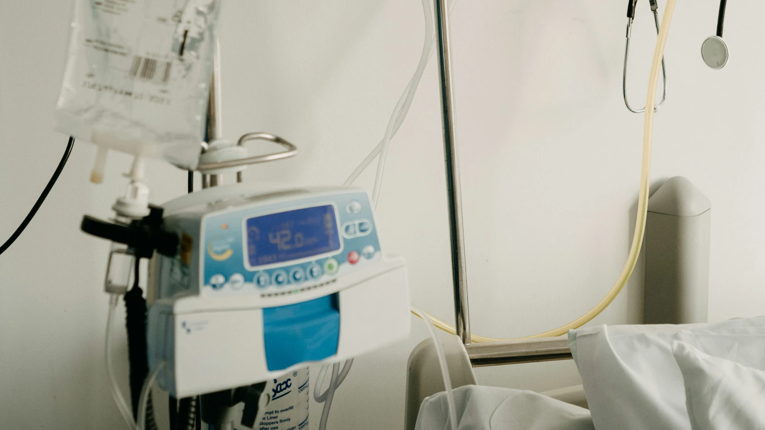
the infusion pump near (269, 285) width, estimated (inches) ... 7.6
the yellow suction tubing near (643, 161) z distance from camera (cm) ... 109.2
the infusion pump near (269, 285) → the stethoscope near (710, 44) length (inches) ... 26.0
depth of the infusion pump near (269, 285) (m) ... 0.620
